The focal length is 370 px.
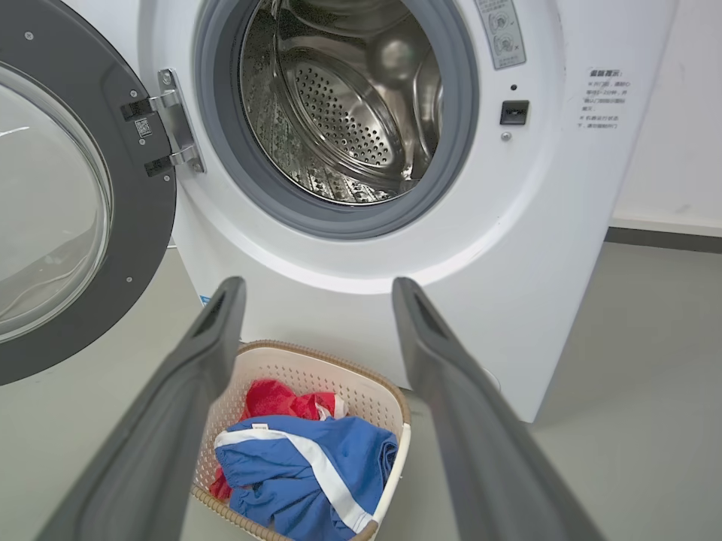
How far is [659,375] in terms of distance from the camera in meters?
0.695

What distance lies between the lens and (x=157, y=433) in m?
0.063

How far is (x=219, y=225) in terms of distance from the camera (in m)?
0.567

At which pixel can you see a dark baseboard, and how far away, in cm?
(699,242), 93.9 cm

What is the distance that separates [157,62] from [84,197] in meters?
0.199

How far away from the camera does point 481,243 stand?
446 mm

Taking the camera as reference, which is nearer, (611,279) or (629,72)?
(629,72)

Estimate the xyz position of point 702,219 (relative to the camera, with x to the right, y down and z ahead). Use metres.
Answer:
(0.761, -0.114, 0.909)

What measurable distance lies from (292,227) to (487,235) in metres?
0.262

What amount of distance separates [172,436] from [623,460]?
2.324 feet

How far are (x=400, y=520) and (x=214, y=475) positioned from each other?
27.4cm

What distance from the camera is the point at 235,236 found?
1.883ft

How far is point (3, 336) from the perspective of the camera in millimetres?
388

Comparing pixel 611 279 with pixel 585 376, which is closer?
pixel 585 376

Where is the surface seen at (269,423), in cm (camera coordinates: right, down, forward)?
(-12.8, 21.4, 50.9)

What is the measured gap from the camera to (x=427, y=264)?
1.627 feet

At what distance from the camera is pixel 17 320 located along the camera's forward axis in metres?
0.395

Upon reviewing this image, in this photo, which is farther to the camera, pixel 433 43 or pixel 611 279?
pixel 611 279
